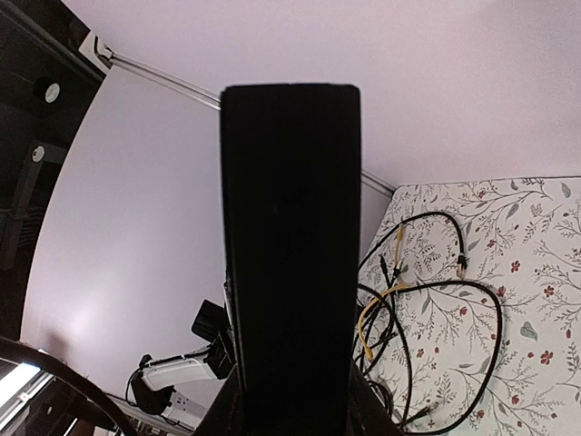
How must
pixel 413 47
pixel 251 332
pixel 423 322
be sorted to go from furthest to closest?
pixel 423 322 → pixel 413 47 → pixel 251 332

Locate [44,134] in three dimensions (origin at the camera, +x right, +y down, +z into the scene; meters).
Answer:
(-2.215, -0.727, 2.081)

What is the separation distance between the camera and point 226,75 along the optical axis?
618 millimetres

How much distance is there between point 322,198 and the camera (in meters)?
0.06

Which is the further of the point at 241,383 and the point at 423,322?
the point at 423,322

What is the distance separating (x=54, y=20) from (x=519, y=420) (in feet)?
10.23

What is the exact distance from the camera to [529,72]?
20.7 centimetres

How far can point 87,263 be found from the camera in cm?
78.0

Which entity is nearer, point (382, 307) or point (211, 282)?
point (382, 307)

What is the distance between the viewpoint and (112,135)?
0.77 meters

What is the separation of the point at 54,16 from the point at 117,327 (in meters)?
2.51

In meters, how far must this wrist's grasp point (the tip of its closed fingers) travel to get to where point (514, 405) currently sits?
0.34

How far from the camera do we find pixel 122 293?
803 millimetres

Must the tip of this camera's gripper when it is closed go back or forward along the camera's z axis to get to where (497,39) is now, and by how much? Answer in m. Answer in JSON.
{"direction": "forward", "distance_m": 0.104}

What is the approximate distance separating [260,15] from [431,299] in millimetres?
523

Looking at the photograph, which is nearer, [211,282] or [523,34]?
[523,34]

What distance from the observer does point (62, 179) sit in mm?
751

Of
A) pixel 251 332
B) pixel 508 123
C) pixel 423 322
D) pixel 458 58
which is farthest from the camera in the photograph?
pixel 423 322

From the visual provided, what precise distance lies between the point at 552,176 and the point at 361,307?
1.658ft

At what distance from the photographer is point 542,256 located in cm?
30.9

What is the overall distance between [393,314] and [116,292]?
75.8 cm

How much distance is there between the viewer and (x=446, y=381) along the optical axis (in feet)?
1.21

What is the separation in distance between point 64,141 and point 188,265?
2303 mm

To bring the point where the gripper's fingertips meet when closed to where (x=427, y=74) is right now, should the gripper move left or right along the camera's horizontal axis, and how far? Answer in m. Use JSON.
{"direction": "right", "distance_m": 0.156}

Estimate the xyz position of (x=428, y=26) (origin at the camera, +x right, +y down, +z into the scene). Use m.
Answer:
(0.129, -0.179, 0.235)

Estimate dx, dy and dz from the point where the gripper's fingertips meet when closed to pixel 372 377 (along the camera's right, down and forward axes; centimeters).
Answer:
(15.7, 26.4, 44.5)

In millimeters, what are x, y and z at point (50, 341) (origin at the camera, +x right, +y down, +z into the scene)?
(-825, 429, 772)
